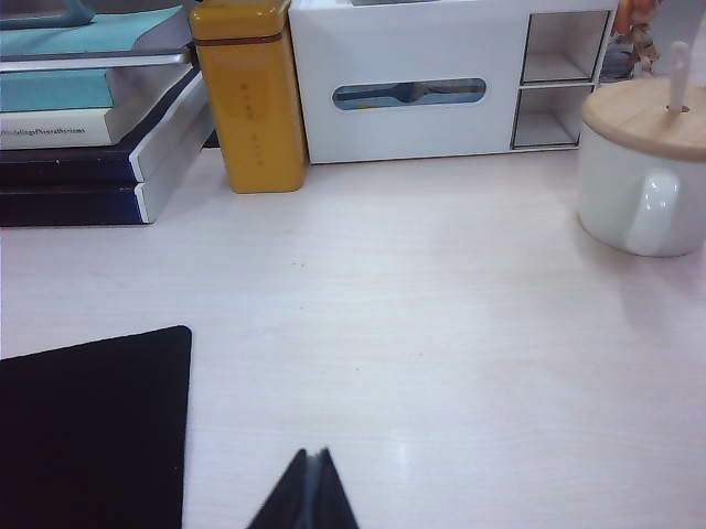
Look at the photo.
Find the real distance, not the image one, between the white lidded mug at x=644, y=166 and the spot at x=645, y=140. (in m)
0.014 m

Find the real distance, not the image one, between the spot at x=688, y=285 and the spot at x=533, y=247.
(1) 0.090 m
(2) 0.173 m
1

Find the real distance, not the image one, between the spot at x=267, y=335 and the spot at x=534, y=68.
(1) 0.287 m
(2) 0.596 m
1

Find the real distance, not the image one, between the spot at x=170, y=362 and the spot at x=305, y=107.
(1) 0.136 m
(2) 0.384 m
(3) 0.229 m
3

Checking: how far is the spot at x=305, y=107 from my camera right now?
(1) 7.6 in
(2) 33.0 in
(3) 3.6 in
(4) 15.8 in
4

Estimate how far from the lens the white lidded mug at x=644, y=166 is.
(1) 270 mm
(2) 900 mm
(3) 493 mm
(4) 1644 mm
1

